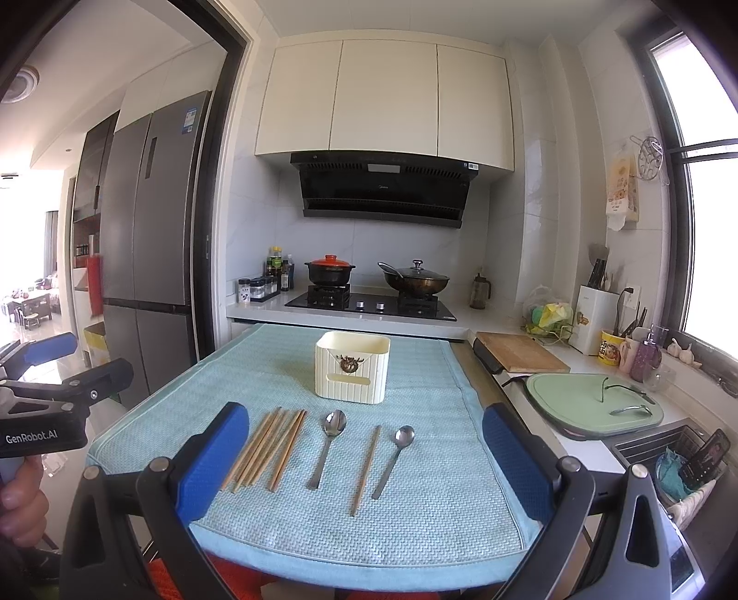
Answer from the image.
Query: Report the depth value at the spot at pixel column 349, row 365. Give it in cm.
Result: 59.2 centimetres
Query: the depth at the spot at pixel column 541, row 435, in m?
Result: 0.430 metres
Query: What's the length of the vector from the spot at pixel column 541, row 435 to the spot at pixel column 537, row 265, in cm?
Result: 85.8 centimetres
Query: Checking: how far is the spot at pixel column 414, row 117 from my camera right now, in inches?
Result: 40.7 inches
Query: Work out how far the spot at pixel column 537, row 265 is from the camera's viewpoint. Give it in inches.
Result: 40.9 inches
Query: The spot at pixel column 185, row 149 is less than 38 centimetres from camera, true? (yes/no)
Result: no
